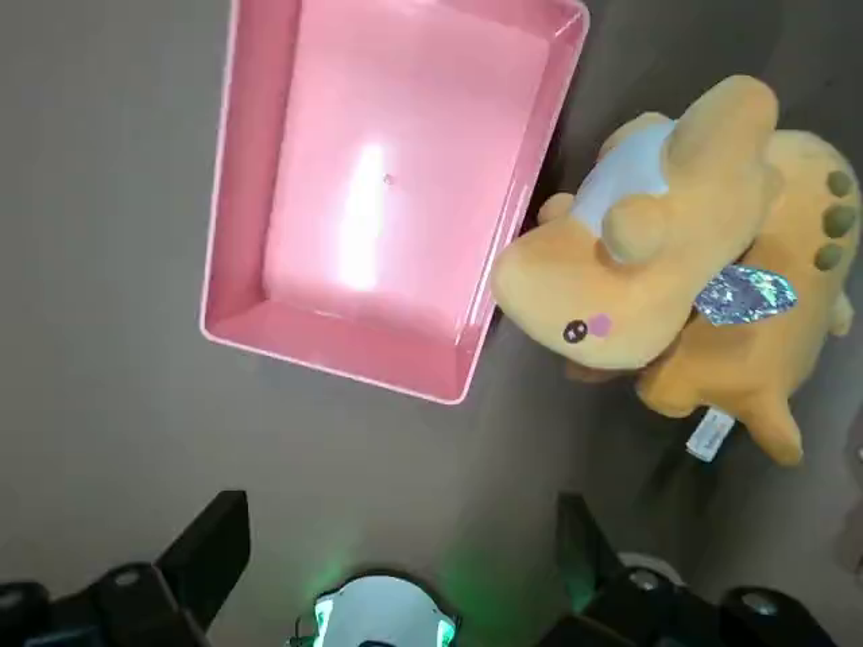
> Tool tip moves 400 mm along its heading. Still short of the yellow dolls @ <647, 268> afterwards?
No.
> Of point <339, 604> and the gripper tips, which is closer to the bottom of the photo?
Point <339, 604>.
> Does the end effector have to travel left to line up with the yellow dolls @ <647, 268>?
No.
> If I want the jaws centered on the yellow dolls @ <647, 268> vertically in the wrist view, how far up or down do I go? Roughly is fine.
Up: 67 mm.
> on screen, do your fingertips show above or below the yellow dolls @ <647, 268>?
Below.
